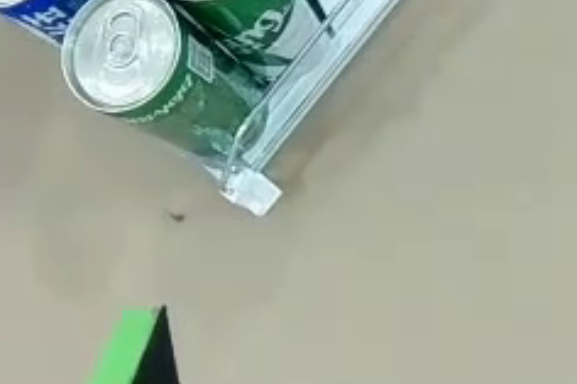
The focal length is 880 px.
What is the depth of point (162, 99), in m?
0.339
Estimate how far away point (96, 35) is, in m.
0.341
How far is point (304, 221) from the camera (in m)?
0.455
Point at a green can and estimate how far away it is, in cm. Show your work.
Position in the image: (138, 64)
Opposite edges: (135, 121), (184, 22)
Size in pixels = √((184 - 135)² + (121 - 22)²) = 110 px
Real size ≈ 4.4 cm
Depth = focal length × real size / size in pixels = 880 × 4.4 / 110 = 35.2 cm
